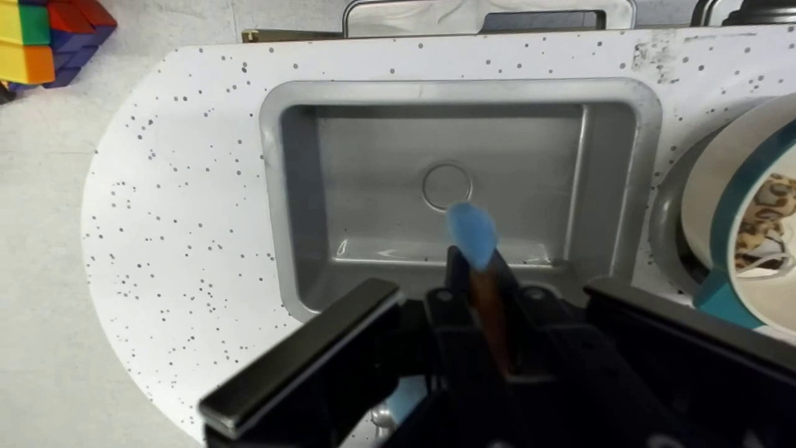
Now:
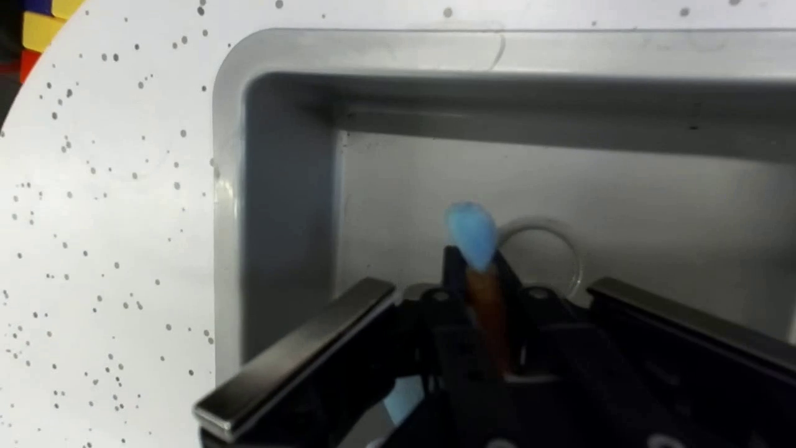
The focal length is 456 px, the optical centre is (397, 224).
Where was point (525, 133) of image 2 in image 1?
[433, 113]
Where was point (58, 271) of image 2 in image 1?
[155, 235]
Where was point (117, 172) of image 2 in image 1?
[194, 168]
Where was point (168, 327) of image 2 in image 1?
[242, 256]
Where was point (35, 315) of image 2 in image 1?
[139, 266]
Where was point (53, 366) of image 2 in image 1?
[158, 295]
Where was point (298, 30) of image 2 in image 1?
[310, 82]
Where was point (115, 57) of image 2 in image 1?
[185, 98]
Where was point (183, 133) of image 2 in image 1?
[239, 141]
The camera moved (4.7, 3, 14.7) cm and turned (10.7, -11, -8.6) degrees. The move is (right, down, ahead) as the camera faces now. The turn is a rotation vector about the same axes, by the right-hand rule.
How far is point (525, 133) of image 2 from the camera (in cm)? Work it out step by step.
In image 1: (433, 113)
Lens distortion: small
With the camera's turn undone = (433, 113) rotated by (-10.7, 11, 8.6) degrees = (532, 211)
Shift in y = 211 − 133 = 78 px
Pixels from centre = 211 − 224 = -13 px
Depth = (focal length × move down − pixels from centre × move ahead) / shift = (456 × 3 − (-13) × 14.7) / 78 = (1368 − (-191.1)) / 78 = 1559.1 / 78 = 20.0 cm
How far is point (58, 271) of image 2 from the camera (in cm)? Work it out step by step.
In image 1: (155, 235)
Lens distortion: small
With the camera's turn undone = (155, 235) rotated by (-10.7, 11, 8.6) degrees = (250, 289)
Shift in x = 250 − 58 = 192 px
Pixels from centre = 250 − 397 = -147 px
Depth = (focal length × move right − pixels from centre × move ahead) / shift = (456 × 4.7 − (-147) × 14.7) / 192 = (2143.2 − (-2160.9)) / 192 = 4304.1 / 192 = 22.4 cm
